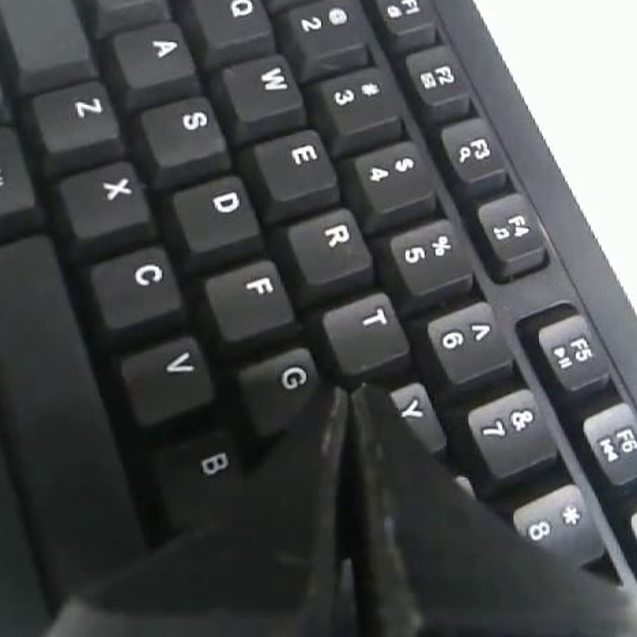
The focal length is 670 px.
planar gripper move to the keyboard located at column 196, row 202 = 3.0 centimeters to the left and 4.2 centimeters up
estimated depth of the keyboard = 13.3 centimeters
